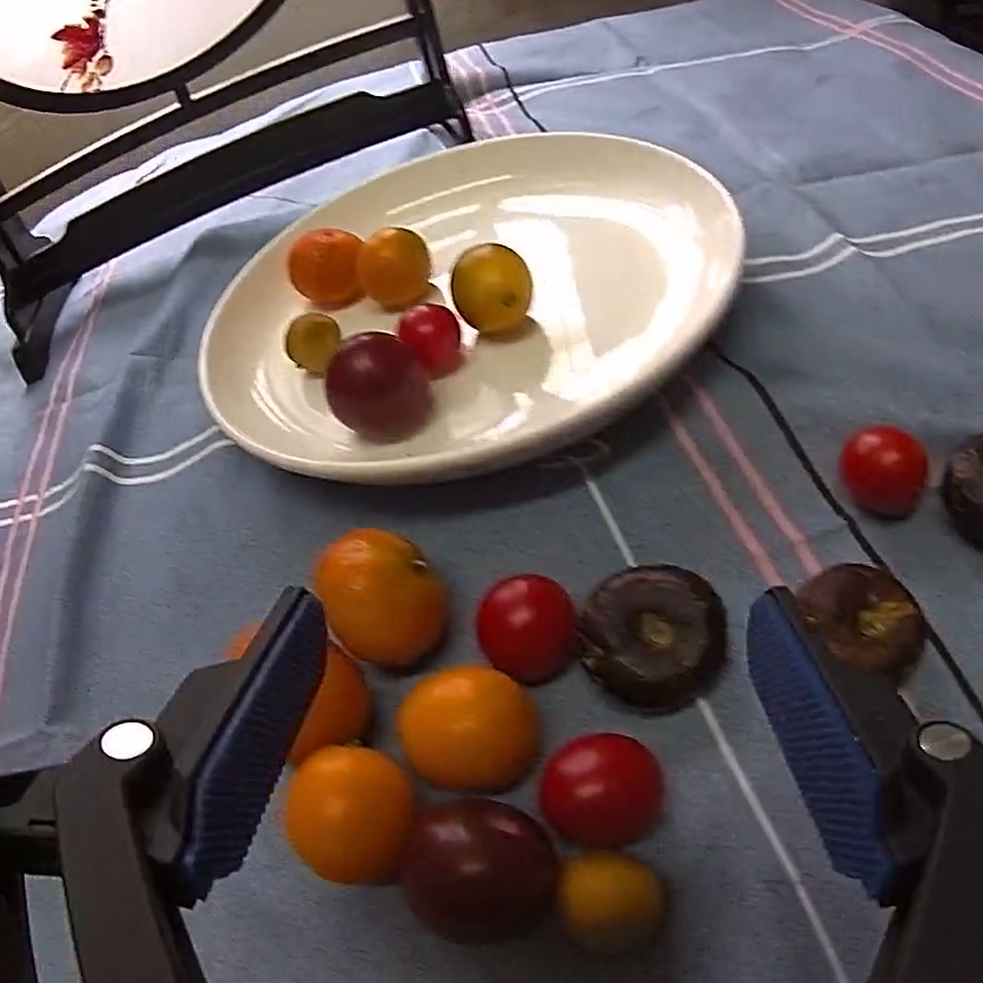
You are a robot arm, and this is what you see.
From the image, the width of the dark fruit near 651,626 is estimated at 4 cm.
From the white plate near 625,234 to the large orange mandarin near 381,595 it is 23 cm.
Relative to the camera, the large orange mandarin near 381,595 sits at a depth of 20 cm.
